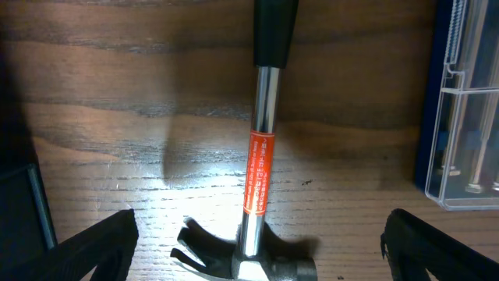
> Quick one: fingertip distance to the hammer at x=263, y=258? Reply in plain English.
Distance from the fingertips to the hammer at x=263, y=258: 2.7 cm.
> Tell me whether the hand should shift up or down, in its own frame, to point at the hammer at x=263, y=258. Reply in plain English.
It's down in the gripper's frame.
